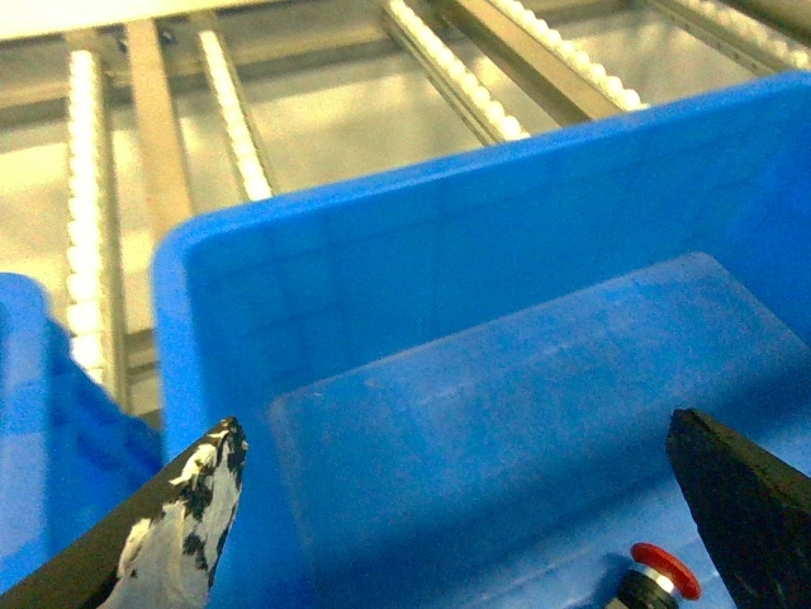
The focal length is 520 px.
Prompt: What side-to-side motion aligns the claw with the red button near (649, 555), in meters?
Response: Right 0.118 m.

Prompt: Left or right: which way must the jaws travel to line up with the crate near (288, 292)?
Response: Left.

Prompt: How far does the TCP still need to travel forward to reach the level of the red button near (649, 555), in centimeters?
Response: 10.2 cm.

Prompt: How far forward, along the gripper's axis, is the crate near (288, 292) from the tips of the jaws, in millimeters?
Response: 176 mm.

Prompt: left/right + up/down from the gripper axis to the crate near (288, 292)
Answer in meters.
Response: Left 0.079 m, then down 0.060 m.

